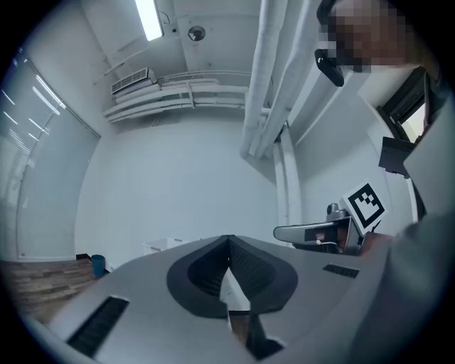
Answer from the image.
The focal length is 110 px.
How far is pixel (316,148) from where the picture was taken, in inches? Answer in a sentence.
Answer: The camera sees pixel (316,148) at a depth of 27.7in.
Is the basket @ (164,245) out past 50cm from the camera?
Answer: yes
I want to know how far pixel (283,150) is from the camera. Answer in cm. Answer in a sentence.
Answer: The camera sees pixel (283,150) at a depth of 84.9cm.
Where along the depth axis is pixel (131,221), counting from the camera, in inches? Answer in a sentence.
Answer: From the lens, pixel (131,221) is about 42.4in away.
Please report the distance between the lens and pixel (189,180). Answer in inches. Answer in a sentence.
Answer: In this image, the depth of pixel (189,180) is roughly 50.3in.
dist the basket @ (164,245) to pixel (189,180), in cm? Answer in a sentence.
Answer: distance from the basket @ (164,245) to pixel (189,180) is roughly 76.9cm
